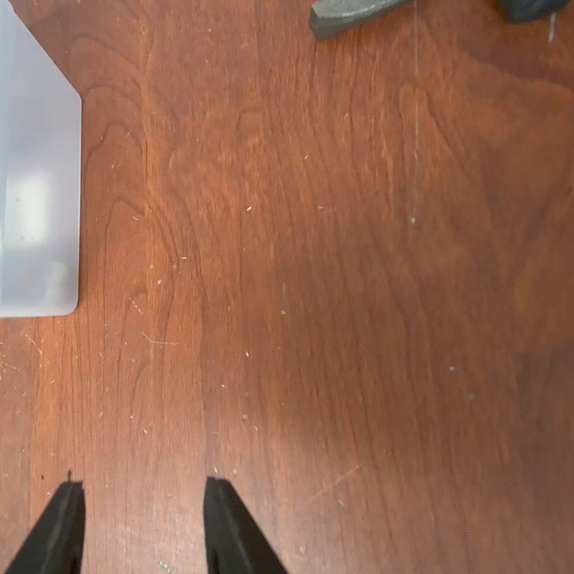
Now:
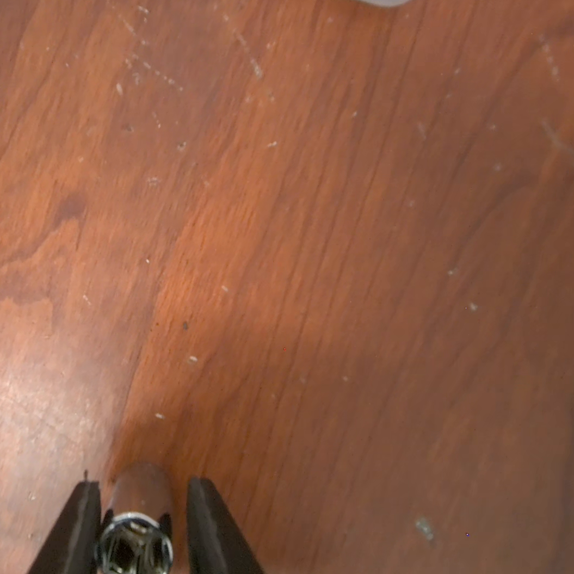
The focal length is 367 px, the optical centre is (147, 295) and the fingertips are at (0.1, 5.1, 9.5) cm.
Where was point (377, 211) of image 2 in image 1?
[96, 397]
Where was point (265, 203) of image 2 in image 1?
[56, 408]
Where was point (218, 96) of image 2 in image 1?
[31, 368]
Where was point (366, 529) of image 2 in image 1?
[139, 573]
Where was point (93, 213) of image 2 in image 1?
[2, 434]
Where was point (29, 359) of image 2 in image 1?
out of view
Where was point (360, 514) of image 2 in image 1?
[134, 564]
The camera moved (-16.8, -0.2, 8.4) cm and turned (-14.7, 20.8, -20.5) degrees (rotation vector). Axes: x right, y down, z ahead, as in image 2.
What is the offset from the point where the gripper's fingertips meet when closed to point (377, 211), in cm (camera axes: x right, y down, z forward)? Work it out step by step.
Match in image 1: (96, 397)
Lens distortion: small
With the camera's turn undone = (96, 397) rotated by (14.7, -20.8, 20.5) degrees = (-68, 256)
Parallax in x = -68 - 377 = -445 px
Pixels from centre = -68 - 147 = -215 px
Depth = (focal length * move right - pixels from centre * move ahead) / parallax = (367 * (-16.8) - (-215) * 8.4) / (-445) = (-6165.6 - (-1806)) / (-445) = -4359.6 / (-445) = 9.8 cm
Right of the camera ~ 6.2 cm
Down from the camera ~ -2.1 cm
From the fingertips = (right, down, depth) - fingertips = (6.2, -2.1, 9.8) - (0.1, 5.1, 9.5) = (6.1, -7.2, 0.3) cm
Would closing now pinch that exact spot? no
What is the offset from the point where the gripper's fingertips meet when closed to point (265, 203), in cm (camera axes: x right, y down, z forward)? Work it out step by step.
Match in image 1: (56, 408)
Lens distortion: small
With the camera's turn undone = (56, 408) rotated by (14.7, -20.8, 20.5) degrees = (-123, 252)
Parallax in x = -123 - 265 = -388 px
Pixels from centre = -123 - 147 = -270 px
Depth = (focal length * move right - pixels from centre * move ahead) / parallax = (367 * (-16.8) - (-270) * 8.4) / (-388) = (-6165.6 - (-2268)) / (-388) = -3897.6 / (-388) = 10.0 cm
Right of the camera = (x - centre x) * depth / focal length = (265 - 147) * 10.0 / 367 = 3.2 cm
Down from the camera = (y - centre y) * depth / focal length = (203 - 295) * 10.0 / 367 = -2.5 cm
From the fingertips = (right, down, depth) - fingertips = (3.2, -2.5, 10.0) - (0.1, 5.1, 9.5) = (3.1, -7.6, 0.5) cm
Would closing now pinch that exact spot? no
